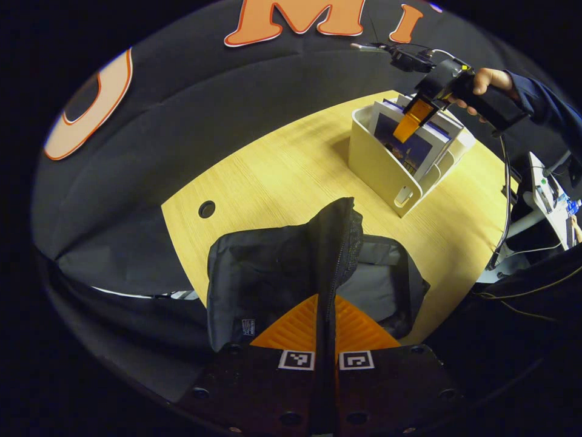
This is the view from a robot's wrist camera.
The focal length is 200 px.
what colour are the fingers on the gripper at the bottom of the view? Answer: they're orange.
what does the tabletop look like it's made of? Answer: light wood or wood laminate
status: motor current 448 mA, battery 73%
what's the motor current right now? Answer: 448 mA
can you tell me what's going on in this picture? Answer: a gripper is pointed down at an open dark fabric bag on a table, with a file holder full of books or papers further back. on the right, someone's hand is holding another gripper over the holder. there's dark cloth behind it all with big letters on it.
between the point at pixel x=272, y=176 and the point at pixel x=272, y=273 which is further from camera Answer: point at pixel x=272, y=176
